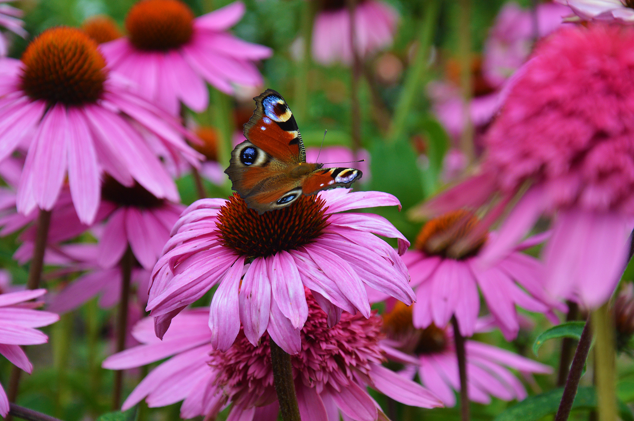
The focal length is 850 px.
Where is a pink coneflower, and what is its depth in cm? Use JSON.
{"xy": [252, 374], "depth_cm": 25.8}
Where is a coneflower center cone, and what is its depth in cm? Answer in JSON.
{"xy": [271, 226], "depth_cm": 25.8}
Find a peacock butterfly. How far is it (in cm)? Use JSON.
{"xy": [278, 160], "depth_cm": 31.7}
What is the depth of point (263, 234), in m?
0.257
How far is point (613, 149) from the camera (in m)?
0.198
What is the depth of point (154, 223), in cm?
36.4
